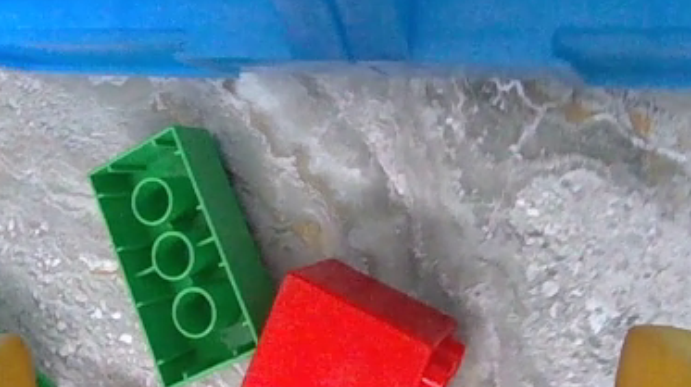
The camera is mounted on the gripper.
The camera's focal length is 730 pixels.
With 0.026 metres more along my pointing direction, would I still be short of the red lego at column 351, row 363? Reply YES or NO.
=> YES
Sideways, where's the red lego at column 351, row 363 compared to the fingertips? Measure in metres. Positive means right.
=> 0.006
How far forward of the tool tip is the green lego at column 178, row 252, along the tool axis? Measure in metres.
=> 0.094
Gripper aimed at the green lego at column 178, row 252, within 0.043 metres? Reply YES or NO.
=> NO
